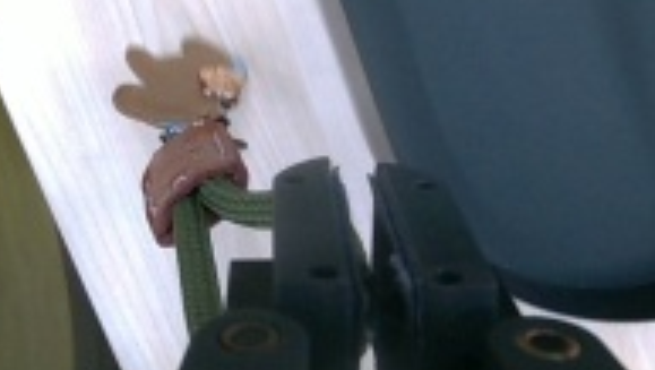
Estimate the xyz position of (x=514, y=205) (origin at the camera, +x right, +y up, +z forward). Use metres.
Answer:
(0.066, -0.007, 0.267)

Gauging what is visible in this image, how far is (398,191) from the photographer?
98 mm

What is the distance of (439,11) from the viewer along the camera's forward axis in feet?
0.832

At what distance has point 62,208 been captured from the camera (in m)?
0.272

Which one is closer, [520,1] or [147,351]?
[520,1]

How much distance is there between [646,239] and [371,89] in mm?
111

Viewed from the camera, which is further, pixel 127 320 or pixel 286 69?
pixel 127 320

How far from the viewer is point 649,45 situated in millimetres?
253

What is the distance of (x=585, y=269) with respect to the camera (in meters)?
0.271

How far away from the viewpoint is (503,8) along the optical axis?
25.2 cm

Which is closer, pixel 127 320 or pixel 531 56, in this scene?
pixel 531 56

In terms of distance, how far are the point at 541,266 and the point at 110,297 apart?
0.528ft

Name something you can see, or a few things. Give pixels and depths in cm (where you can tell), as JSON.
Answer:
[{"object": "charm", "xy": [181, 83], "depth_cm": 26.2}, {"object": "cord", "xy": [198, 259]}]

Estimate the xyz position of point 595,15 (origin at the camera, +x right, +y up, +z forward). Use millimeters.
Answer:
(89, 57, 251)

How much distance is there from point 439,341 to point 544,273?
20.6 cm

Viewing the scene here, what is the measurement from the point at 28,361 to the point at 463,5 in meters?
0.252

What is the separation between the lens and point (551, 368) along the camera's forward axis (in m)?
0.068

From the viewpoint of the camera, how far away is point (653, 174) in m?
0.262
